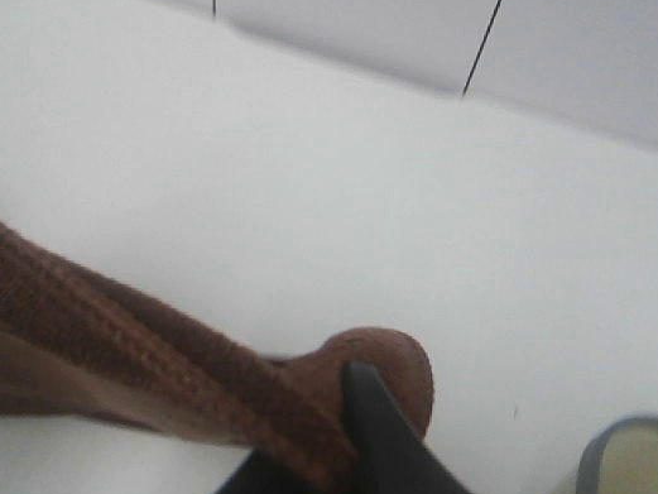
Input: Which object lies further away from the lens, the spot at pixel 340,195 or the spot at pixel 519,475? Return JSON.
Output: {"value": "spot at pixel 340,195"}
Input: How far from the camera would you say the spot at pixel 221,258 is in centimetres? Return JSON.
Output: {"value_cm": 58.9}
Input: Is the spot at pixel 422,125 more distant from the camera than 50 centimetres? Return JSON.
Output: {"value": true}
Input: From the camera, how far is the spot at pixel 451,28 in centimetres? Return JSON.
Output: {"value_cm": 73.4}
Input: Need depth of the spot at pixel 548,186 from the camera. Answer in centimetres. Return JSON.
Output: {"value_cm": 71.9}
Input: From this vantage point, how far off is the spot at pixel 107,235 in centimetres? Return JSON.
Output: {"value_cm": 58.9}
